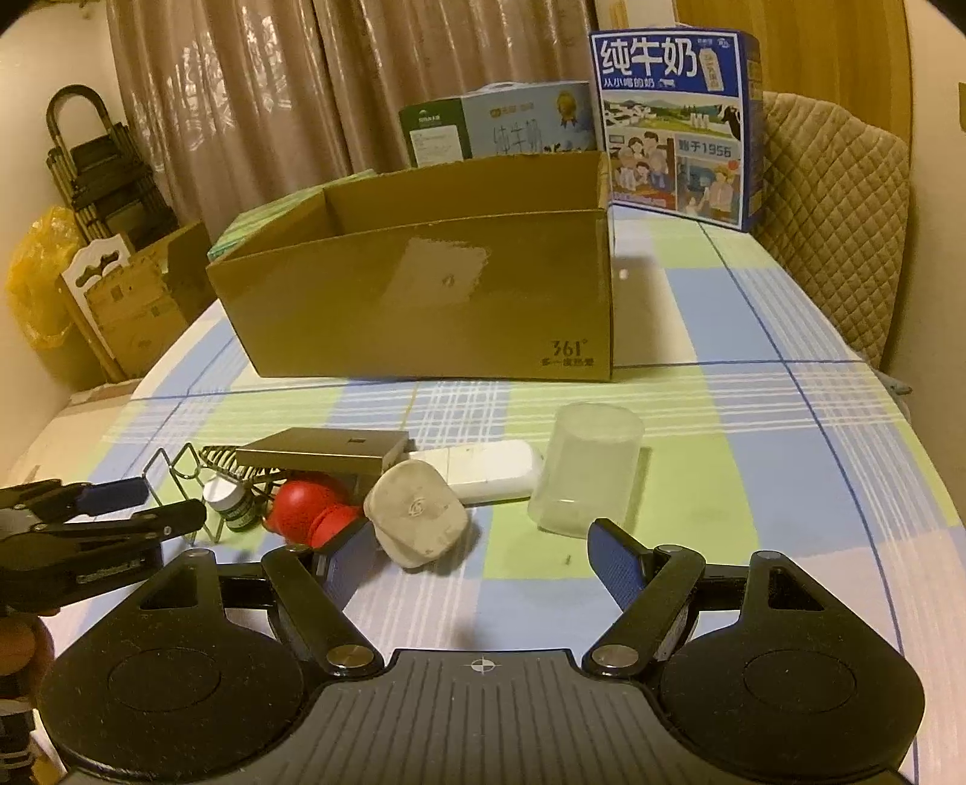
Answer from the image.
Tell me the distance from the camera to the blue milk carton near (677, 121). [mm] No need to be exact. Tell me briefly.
Approximately 459 mm.
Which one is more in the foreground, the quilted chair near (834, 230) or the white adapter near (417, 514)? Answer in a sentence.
The white adapter is nearer the lens.
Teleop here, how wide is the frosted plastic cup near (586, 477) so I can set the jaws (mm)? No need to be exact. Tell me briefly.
Approximately 61 mm.
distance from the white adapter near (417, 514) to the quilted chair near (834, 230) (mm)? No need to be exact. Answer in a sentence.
They're about 781 mm apart.
